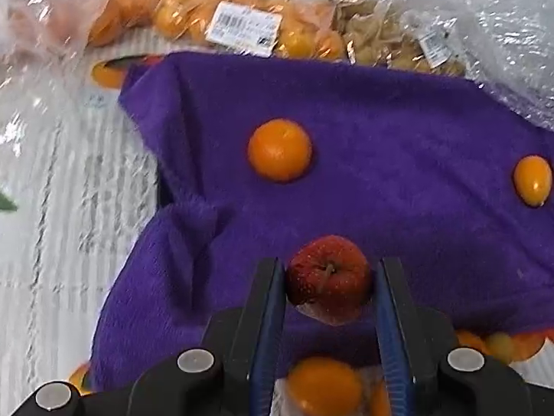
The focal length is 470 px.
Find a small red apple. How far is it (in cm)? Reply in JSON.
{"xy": [328, 274], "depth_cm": 11.6}
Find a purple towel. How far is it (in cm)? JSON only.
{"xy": [409, 174], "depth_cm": 34.1}
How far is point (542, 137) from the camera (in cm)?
38.7
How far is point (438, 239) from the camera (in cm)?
30.6
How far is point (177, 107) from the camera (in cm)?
28.3
